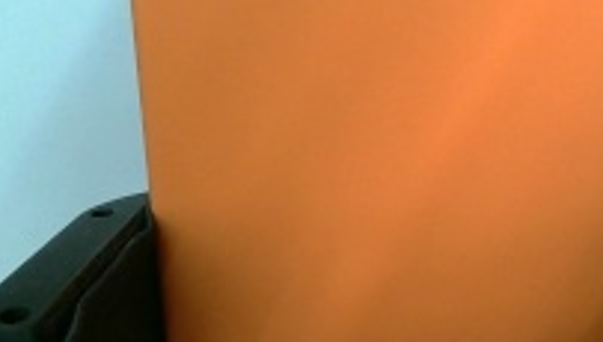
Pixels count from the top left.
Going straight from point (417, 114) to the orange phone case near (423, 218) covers 1.4 centimetres.
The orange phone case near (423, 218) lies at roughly 8.3 centimetres from the camera.
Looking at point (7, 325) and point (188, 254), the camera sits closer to point (7, 325).
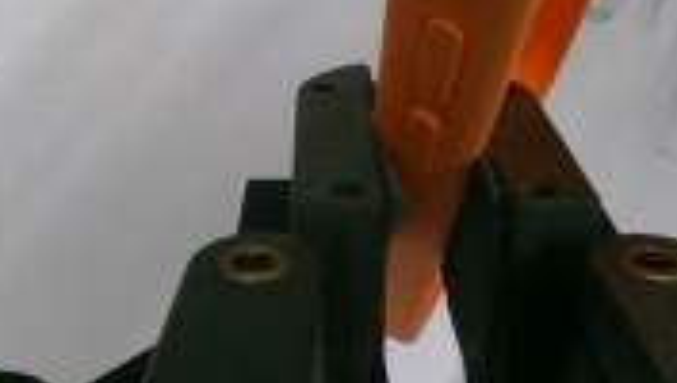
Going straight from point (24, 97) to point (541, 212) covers 20.8 centimetres.
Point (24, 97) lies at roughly 25.3 centimetres from the camera.
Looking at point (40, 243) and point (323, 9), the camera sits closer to point (40, 243).
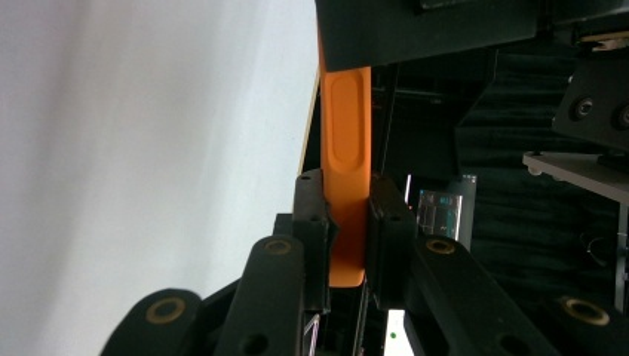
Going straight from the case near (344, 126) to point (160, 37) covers 13.5 centimetres.
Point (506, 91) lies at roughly 215.6 centimetres from the camera.
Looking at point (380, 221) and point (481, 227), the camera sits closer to point (380, 221).
